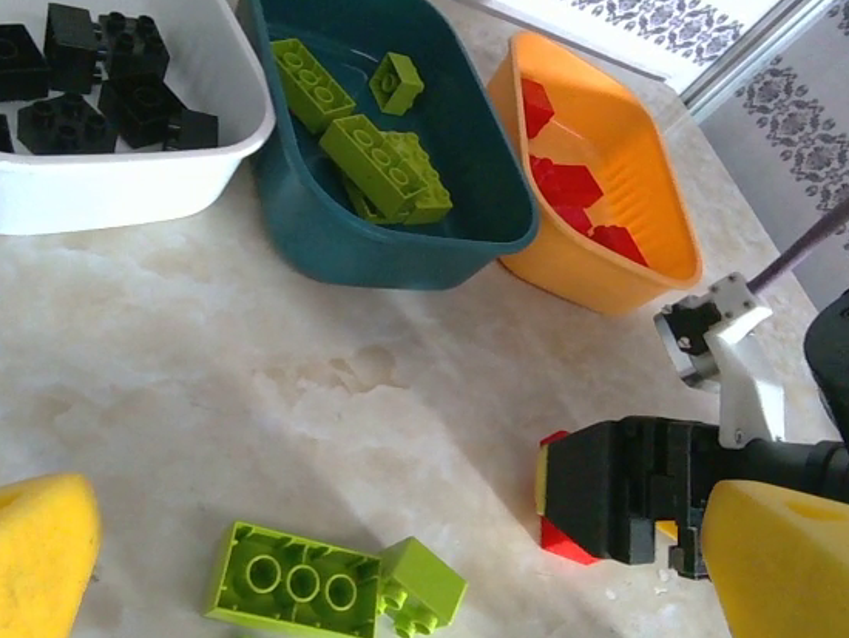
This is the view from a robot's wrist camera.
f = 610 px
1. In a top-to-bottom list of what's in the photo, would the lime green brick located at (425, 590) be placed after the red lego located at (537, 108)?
yes
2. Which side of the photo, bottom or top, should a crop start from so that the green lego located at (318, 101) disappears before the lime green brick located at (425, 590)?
top
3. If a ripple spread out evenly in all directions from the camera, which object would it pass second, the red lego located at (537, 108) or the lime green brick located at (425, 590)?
the red lego
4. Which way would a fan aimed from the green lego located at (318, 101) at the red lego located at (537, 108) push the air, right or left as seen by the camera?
right
